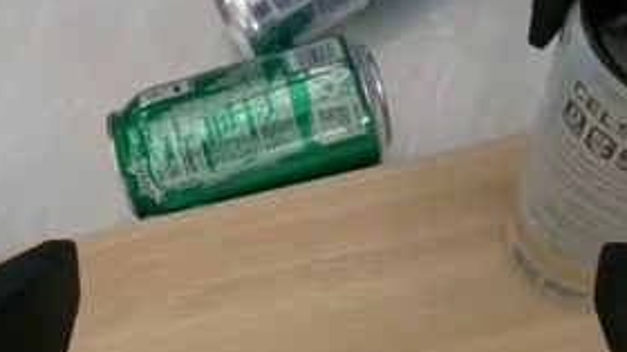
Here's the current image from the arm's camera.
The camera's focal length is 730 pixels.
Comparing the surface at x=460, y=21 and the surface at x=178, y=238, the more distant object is the surface at x=460, y=21.
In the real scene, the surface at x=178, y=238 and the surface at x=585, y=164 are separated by 18.1 cm, point to point.
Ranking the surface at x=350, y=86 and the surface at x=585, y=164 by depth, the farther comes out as the surface at x=350, y=86.
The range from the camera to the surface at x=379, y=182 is 31.9 cm.
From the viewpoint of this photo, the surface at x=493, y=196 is 31.4 cm away.
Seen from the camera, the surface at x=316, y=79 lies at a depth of 31.9 cm.
